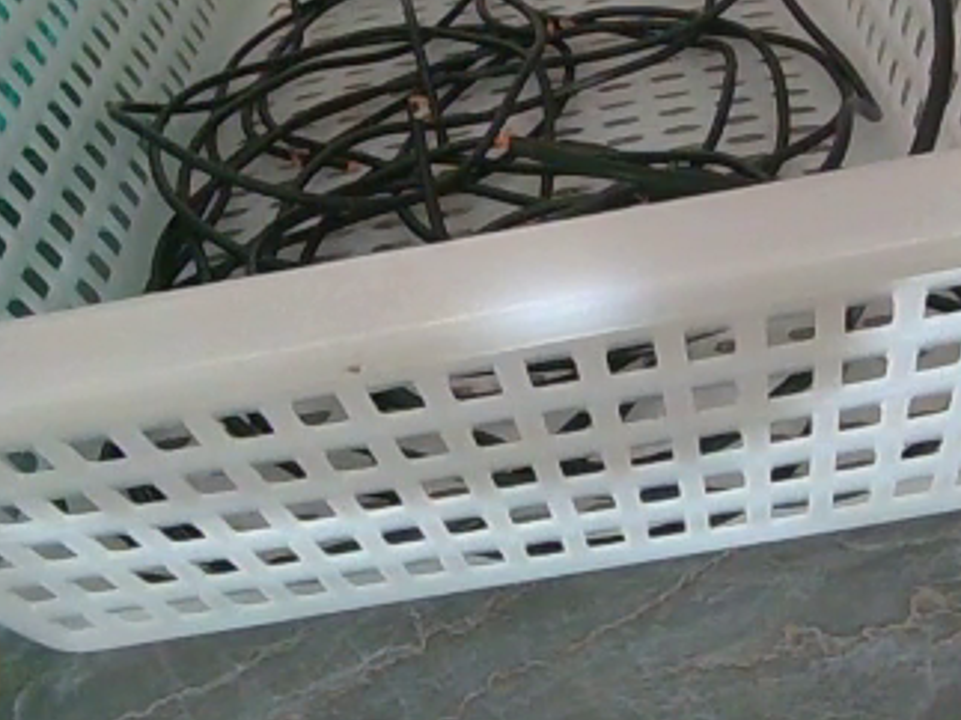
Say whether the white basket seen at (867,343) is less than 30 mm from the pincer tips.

No

